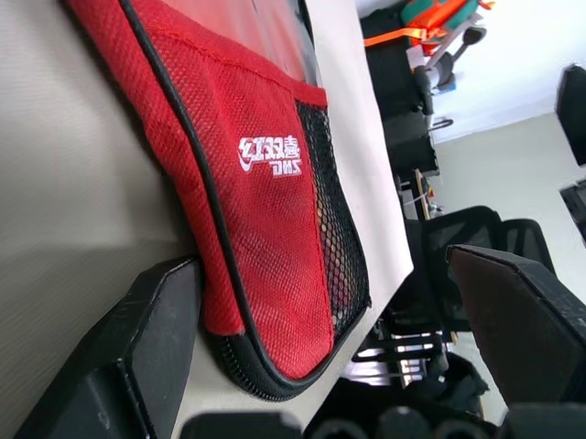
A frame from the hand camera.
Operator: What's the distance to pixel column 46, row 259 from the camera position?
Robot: ~0.074 meters
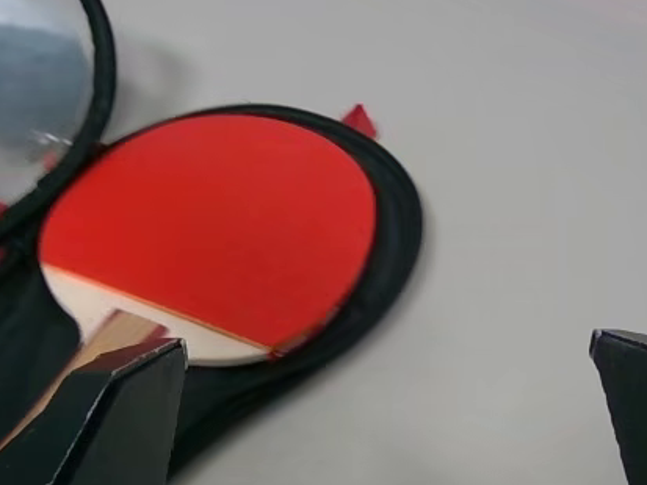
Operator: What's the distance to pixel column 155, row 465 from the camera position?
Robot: ~0.085 meters
